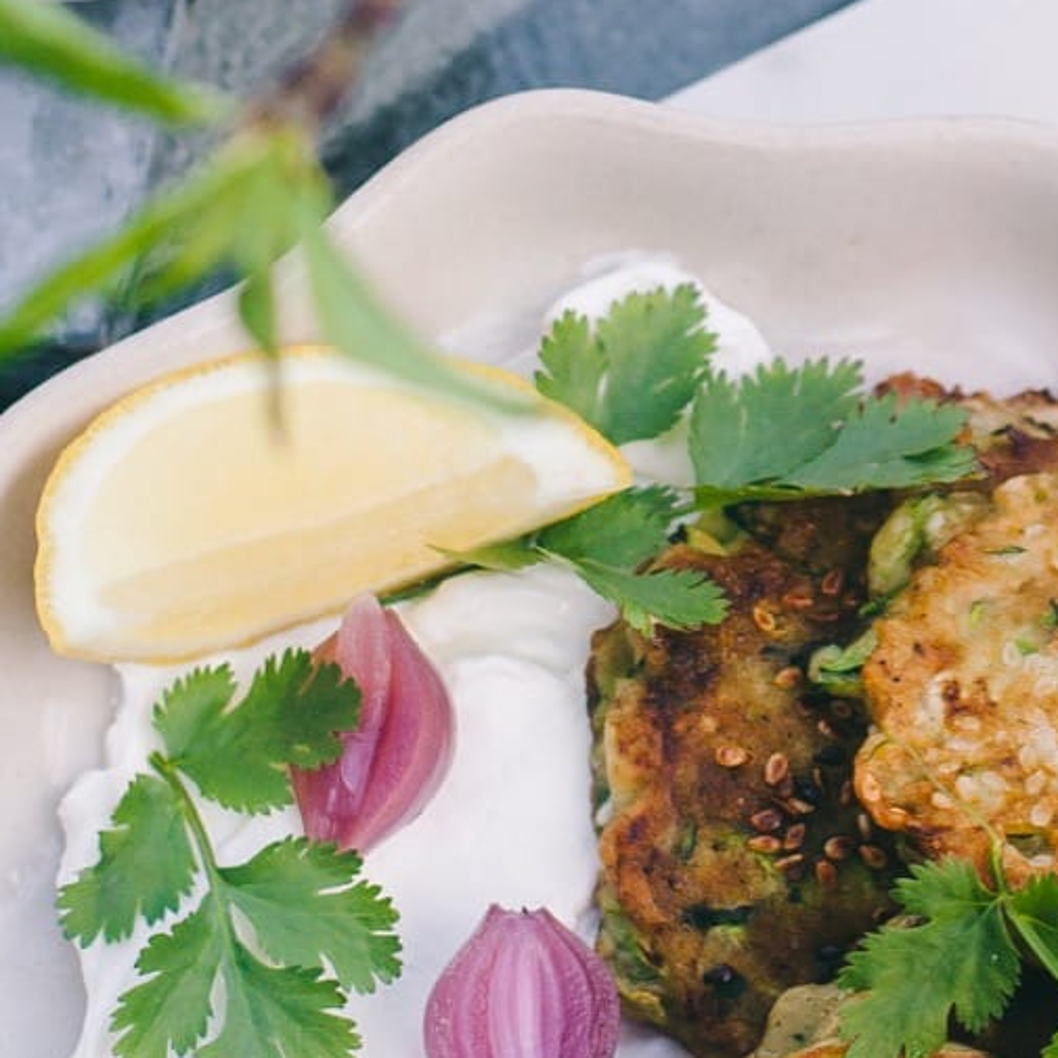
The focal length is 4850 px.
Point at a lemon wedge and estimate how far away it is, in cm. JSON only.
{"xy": [288, 497], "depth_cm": 54.1}
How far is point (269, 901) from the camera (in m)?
0.538
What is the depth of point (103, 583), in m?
0.543
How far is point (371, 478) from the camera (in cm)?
54.1
